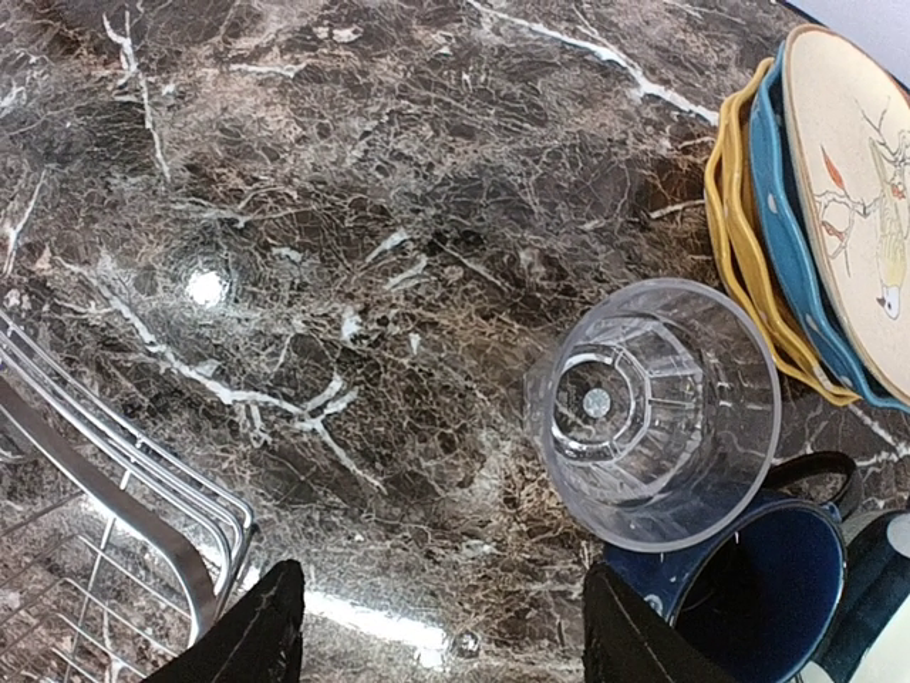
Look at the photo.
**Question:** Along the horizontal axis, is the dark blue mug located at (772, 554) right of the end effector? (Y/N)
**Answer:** Y

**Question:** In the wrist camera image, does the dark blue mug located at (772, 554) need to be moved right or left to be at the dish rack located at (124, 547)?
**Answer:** left

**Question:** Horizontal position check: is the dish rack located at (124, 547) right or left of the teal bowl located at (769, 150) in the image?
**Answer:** left

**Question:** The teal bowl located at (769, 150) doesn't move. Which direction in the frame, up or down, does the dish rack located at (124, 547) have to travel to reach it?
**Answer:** up

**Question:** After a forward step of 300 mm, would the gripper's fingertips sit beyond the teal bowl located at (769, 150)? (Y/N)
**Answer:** Y

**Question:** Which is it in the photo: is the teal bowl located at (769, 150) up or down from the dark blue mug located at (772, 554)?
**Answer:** up

